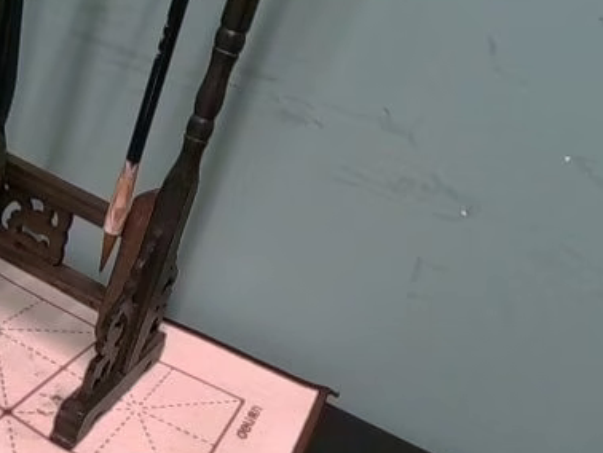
please estimate depth for point (294, 263)
Around 41.7 cm.
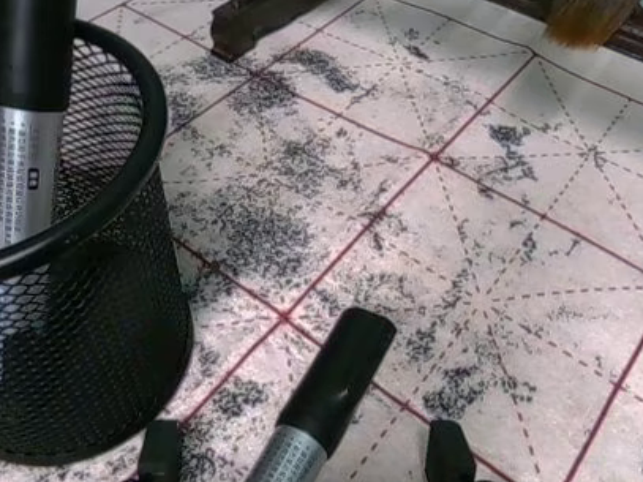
please estimate depth for point (321, 354)
Around 19.2 cm.
